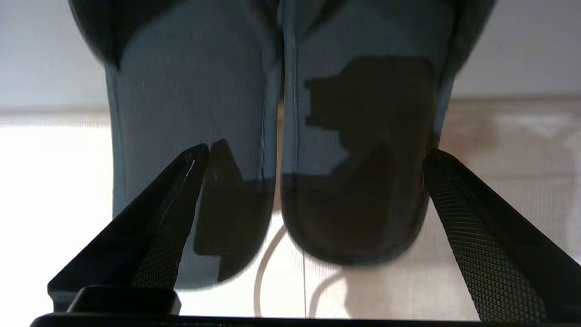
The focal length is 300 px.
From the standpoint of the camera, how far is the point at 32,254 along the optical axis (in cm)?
23.3

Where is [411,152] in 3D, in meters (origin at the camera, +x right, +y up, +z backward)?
(0.051, 0.007, -0.126)

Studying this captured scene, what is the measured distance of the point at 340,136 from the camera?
12.7cm

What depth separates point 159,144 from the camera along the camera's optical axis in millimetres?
130

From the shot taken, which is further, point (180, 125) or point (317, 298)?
point (317, 298)

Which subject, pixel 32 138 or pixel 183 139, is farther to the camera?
pixel 32 138

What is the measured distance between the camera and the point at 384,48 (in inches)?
5.05

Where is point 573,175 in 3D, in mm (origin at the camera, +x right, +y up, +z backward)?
(233, -6, -241)

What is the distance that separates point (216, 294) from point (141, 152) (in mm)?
151

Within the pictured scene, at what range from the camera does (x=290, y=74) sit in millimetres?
130

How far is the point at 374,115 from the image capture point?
128mm

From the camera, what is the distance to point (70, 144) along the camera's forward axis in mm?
232

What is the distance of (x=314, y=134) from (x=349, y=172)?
2.2cm

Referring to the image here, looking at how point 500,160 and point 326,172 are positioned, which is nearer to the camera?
point 326,172

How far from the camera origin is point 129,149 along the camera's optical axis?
130mm

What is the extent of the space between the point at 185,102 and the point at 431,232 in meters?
0.210

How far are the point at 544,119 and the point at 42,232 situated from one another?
1.374 feet

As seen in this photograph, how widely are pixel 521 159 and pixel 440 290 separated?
0.127 meters

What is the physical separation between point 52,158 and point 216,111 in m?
0.189

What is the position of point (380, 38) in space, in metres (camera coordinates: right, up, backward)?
(0.039, 0.056, -0.127)

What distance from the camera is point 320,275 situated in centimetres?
23.7
